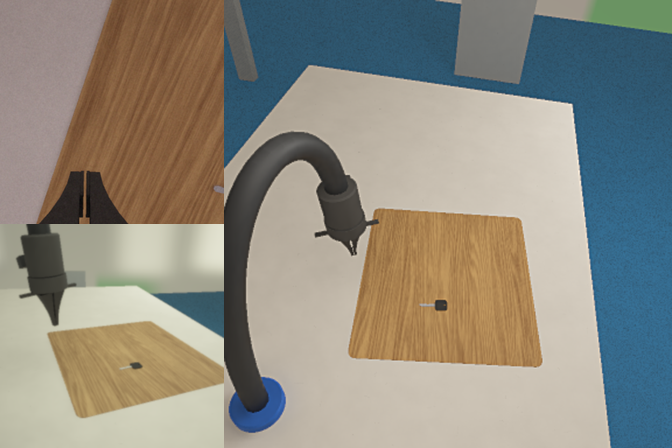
[request] Distance of the spot at x=200, y=57 from the lens in inches? Format: JSON
[reply] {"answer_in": 9.6}
[request] Distance of the spot at x=160, y=21 from the lens in inches? Format: JSON
[reply] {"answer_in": 9.1}
[request] Distance of the spot at x=56, y=198 from the lens in inches? Format: JSON
[reply] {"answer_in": 10.2}
[request] Distance of the spot at x=61, y=144 from the lens in inches? Format: JSON
[reply] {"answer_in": 9.7}
[request] Distance of the spot at x=92, y=17 from the lens in inches? Format: JSON
[reply] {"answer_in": 8.8}
[request] Distance of the spot at x=152, y=60 from the lens in inches? Format: JSON
[reply] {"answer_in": 9.3}
